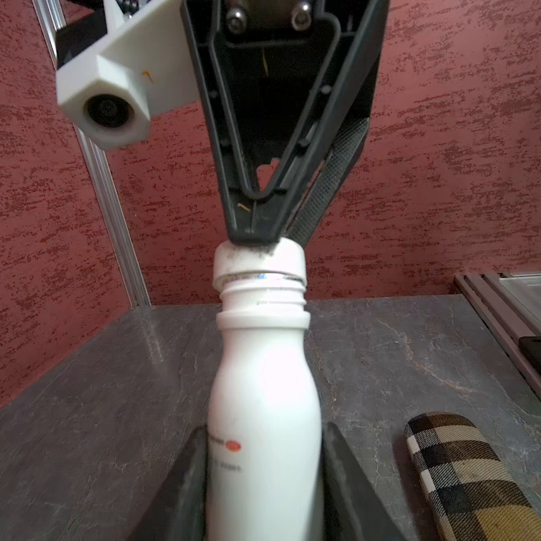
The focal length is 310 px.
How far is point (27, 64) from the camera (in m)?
0.565
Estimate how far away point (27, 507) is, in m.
0.306
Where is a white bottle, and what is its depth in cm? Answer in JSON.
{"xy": [265, 500], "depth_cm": 7.3}
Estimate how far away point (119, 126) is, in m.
0.150
